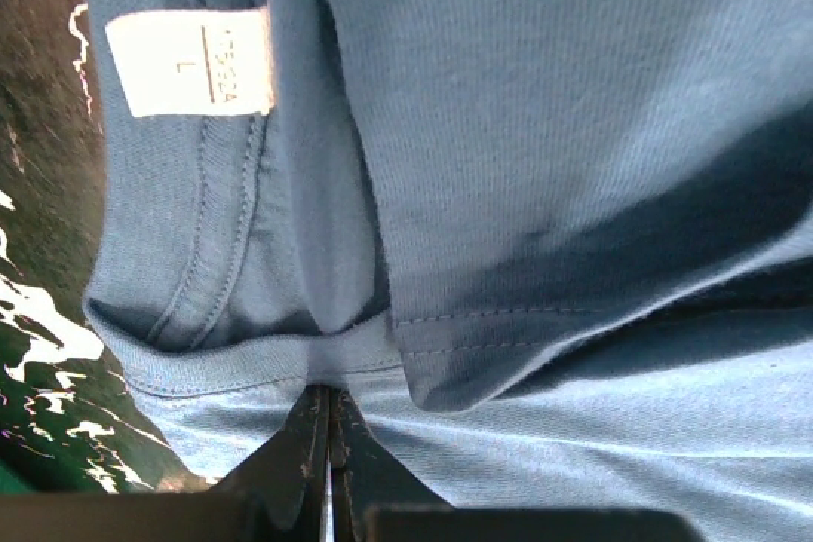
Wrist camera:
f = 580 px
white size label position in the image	<190, 61>
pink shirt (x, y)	Pink shirt not found.
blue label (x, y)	Not found.
